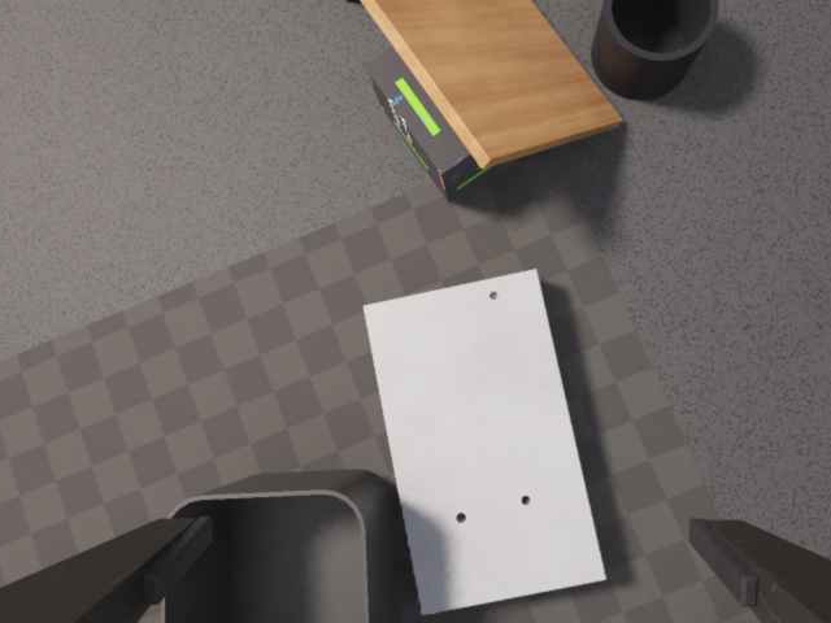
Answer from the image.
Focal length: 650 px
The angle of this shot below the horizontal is 80°.
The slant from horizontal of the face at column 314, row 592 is 0°.
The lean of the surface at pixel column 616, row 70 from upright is 0°.
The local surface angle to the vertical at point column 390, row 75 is 90°.
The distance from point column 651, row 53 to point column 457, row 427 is 199 millimetres.
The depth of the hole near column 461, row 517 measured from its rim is 8 millimetres.
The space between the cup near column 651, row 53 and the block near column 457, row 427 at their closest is 108 millimetres.
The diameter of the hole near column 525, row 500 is 4 millimetres.
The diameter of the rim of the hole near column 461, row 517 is 5 millimetres.
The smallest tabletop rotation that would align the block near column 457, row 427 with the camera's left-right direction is 79°.
